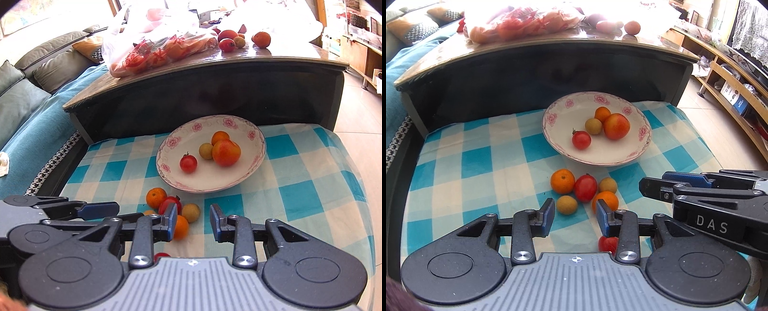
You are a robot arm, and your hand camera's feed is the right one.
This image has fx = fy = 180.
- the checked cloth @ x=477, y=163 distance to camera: 10.3 in
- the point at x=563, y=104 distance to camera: 12.8 in
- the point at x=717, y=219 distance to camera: 2.5 in
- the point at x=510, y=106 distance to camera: 12.6 in
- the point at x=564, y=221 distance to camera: 8.6 in
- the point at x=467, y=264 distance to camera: 1.9 in
